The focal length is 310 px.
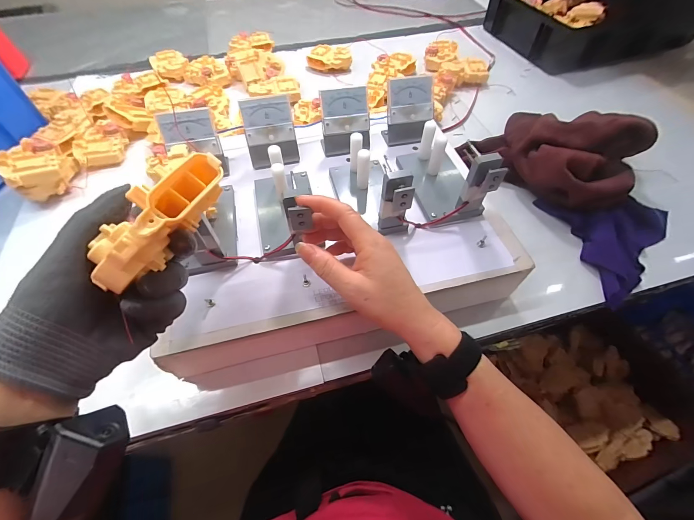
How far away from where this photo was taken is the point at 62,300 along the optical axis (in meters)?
0.178

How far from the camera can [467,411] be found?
0.263 meters

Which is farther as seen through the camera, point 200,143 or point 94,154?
point 94,154

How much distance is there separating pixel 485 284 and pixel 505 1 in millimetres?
798

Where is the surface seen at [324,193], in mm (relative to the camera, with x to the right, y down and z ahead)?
(-30, -87, 401)

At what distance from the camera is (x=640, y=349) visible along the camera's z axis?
1.008 m

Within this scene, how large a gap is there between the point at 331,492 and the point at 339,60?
0.792 metres

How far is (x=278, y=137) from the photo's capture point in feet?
1.321

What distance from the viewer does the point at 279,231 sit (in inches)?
13.66

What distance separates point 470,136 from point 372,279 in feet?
1.471

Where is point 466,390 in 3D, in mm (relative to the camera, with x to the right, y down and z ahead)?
(100, 109, 257)

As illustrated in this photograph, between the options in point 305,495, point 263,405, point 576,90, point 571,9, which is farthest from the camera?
point 571,9

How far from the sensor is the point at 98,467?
16.8 cm

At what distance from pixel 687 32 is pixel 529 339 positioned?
82.0 centimetres

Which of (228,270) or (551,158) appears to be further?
(551,158)

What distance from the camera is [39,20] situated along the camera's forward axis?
0.811 m

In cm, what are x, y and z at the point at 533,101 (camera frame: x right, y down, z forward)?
(38.6, -33.0, 63.9)

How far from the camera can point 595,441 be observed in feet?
2.630

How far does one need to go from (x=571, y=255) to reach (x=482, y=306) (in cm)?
16.8

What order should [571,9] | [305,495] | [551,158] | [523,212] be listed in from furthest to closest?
[571,9] > [523,212] > [551,158] > [305,495]

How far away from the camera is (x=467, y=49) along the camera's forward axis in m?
0.753

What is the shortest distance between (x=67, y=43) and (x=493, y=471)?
3.977ft

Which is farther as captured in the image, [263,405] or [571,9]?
[571,9]
